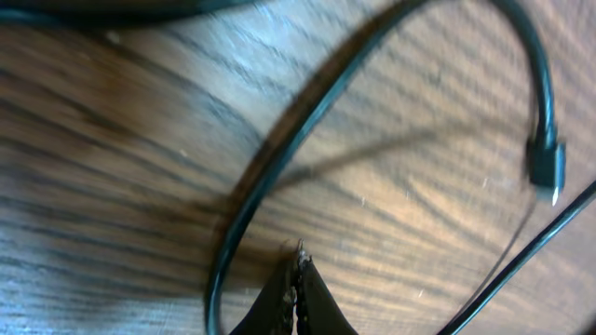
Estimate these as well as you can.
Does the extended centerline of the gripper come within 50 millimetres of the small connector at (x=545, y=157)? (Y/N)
N
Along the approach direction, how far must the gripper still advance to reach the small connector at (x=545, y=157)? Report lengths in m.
0.051
